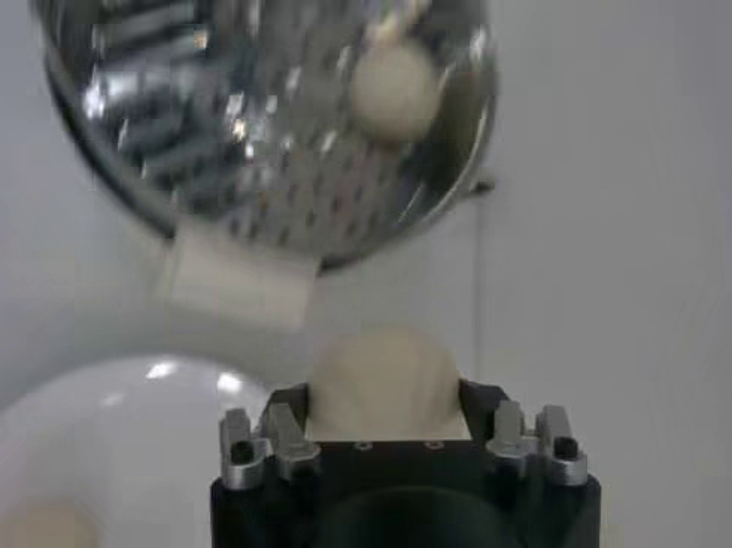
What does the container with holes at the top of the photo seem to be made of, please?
It seems to be made of shiny metal.
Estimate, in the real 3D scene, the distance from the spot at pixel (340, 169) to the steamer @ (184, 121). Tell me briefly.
I'd say 12 cm.
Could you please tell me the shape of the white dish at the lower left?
Round.
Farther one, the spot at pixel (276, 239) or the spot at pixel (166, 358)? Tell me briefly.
The more distant is the spot at pixel (166, 358).
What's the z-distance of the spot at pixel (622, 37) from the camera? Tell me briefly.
The spot at pixel (622, 37) sits about 75 cm away.
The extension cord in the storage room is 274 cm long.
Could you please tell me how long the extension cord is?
274 cm.
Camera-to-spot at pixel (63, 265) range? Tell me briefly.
Its depth is about 42 cm.
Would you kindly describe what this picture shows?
A black gripper is at a pale, rounded object on a light surface, with a shiny perforated metal pan holding another pale round item above and a white dish at the lower left.
